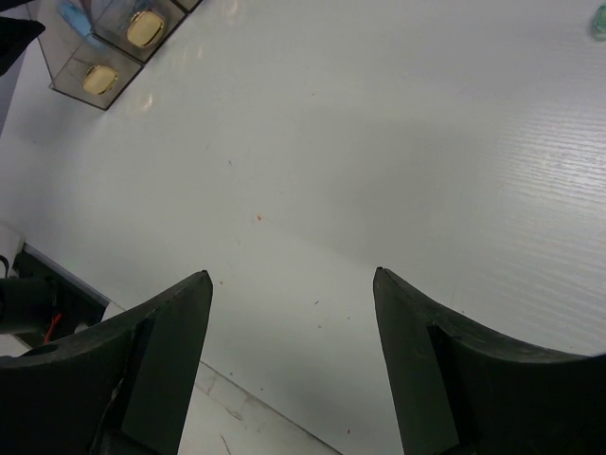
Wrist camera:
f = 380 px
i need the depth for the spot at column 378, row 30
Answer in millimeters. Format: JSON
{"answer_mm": 301}
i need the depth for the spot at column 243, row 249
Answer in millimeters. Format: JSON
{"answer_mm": 333}
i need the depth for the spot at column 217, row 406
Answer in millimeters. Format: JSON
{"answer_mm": 324}
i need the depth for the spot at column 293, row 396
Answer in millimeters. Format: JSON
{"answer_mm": 294}
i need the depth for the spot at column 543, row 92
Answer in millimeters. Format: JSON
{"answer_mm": 241}
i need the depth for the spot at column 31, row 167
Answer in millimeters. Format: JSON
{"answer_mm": 513}
